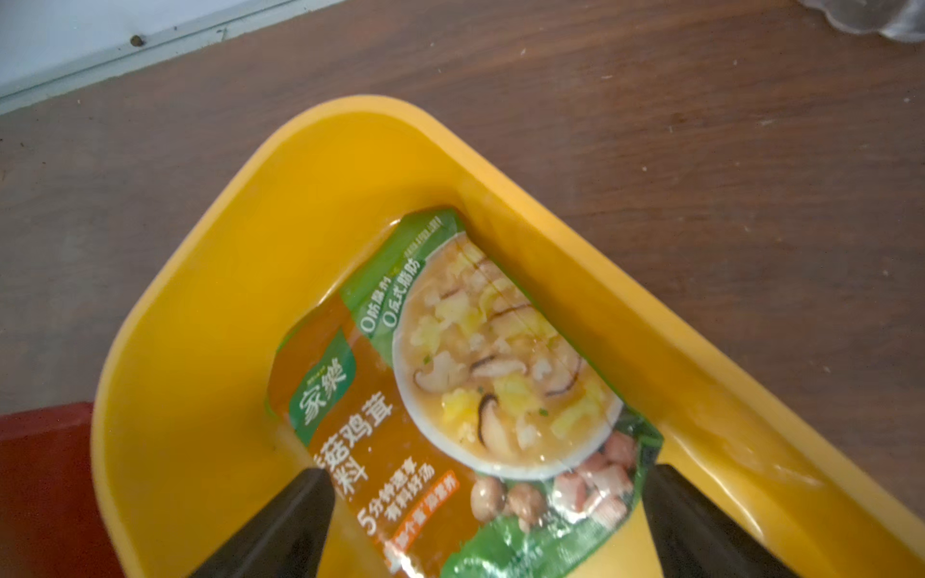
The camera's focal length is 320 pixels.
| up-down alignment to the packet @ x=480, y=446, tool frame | 2 cm down |
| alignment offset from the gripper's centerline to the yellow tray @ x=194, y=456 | 12 cm left and 3 cm down |
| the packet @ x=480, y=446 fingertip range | 3 cm |
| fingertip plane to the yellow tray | 3 cm |
